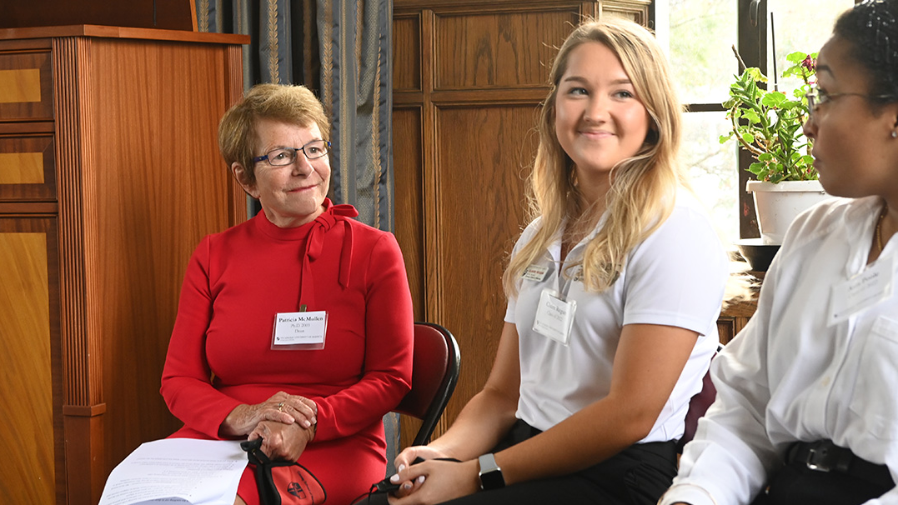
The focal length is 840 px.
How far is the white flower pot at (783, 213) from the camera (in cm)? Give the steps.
Endpoints: (753, 196), (831, 197)
Real size: about 20.1 cm
Apparent size = sqrt((831 - 753)^2 + (197 - 196)^2) = 78 px
Depth = focal length * real size / apparent size = 840 * 20.1 / 78 = 216.5 cm
